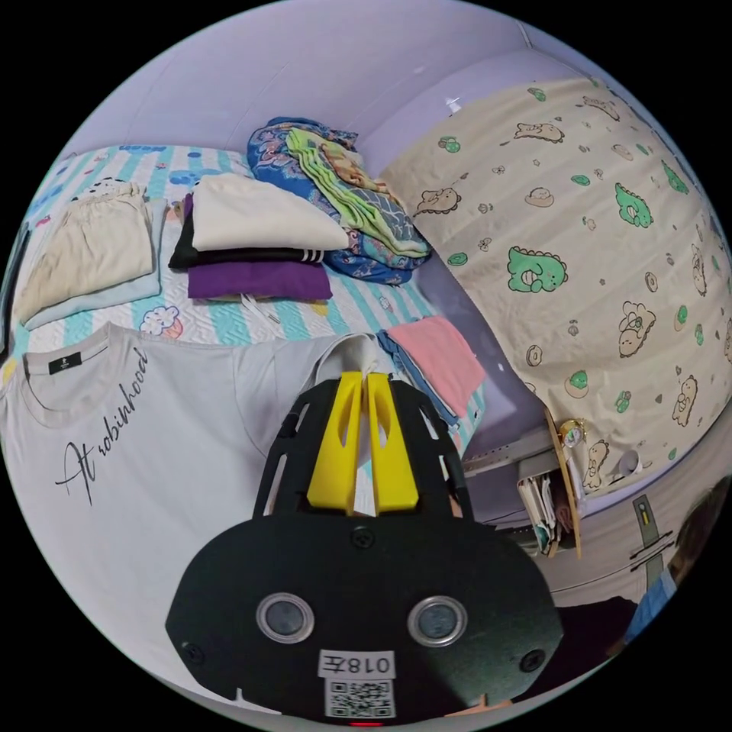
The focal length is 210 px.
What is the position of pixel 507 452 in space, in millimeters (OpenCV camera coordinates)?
(612, 370, 764)

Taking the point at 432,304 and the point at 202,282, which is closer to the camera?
the point at 202,282

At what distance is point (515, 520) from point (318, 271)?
162.7 centimetres

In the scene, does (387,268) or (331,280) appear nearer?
(331,280)

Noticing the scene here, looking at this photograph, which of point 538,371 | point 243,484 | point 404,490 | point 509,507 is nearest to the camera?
point 404,490

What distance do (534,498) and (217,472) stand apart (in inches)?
38.64

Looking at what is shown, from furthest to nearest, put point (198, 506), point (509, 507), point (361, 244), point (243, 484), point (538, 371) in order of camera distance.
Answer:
point (509, 507) → point (538, 371) → point (361, 244) → point (243, 484) → point (198, 506)

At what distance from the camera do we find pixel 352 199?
58.8 cm

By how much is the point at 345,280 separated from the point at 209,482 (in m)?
0.692

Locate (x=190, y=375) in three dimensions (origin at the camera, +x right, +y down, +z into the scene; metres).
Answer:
(-0.266, 0.013, 0.261)

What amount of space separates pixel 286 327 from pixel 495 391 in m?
1.007

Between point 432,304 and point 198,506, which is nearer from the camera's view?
point 198,506

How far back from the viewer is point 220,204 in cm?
30.3

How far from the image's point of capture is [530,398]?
2.779ft

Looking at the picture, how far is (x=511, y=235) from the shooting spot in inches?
25.96

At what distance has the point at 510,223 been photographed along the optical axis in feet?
2.122

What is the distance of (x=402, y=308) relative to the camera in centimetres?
92.6

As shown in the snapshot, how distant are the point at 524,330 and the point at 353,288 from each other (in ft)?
2.357

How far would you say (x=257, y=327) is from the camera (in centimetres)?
39.8

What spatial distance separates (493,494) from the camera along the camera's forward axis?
99.8 centimetres

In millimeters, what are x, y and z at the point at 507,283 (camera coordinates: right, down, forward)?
(580, -341, 730)

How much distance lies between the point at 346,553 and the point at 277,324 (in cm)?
45.9

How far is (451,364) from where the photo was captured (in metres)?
0.677
